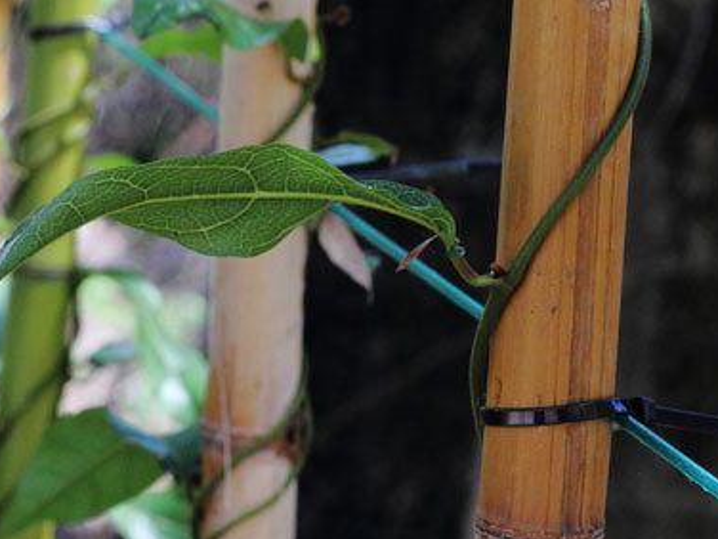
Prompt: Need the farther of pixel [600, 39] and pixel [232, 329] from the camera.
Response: Pixel [232, 329]

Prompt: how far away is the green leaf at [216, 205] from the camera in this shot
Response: 19.5 inches

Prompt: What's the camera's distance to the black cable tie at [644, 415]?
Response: 20.0 inches

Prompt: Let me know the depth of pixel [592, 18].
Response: 19.9 inches

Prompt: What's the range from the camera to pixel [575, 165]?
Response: 19.9 inches

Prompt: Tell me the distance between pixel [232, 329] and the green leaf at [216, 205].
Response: 7.1 inches

